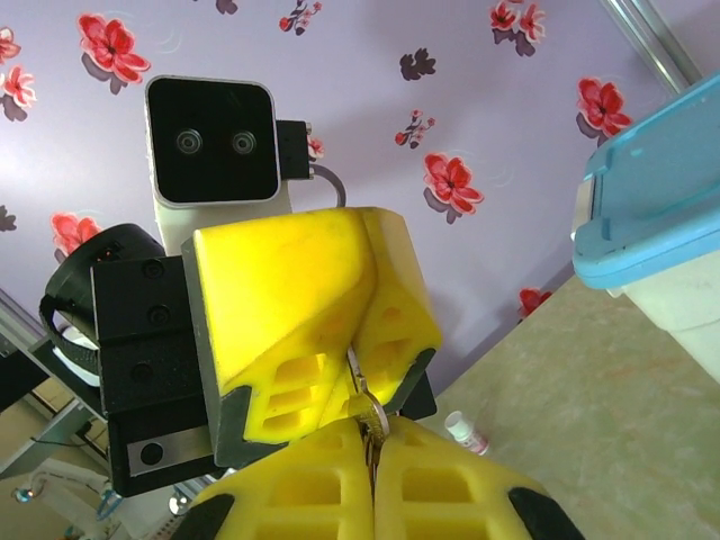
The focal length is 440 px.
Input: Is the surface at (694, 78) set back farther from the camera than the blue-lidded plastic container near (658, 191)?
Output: yes
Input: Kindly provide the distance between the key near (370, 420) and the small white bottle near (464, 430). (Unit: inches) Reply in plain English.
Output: 17.8 in or so.
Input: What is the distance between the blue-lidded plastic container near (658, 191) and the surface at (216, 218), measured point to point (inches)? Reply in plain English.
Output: 11.6 in
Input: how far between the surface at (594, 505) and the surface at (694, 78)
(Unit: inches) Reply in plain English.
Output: Around 26.8 in, point to point.
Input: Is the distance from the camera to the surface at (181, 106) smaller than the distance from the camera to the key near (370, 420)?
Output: no
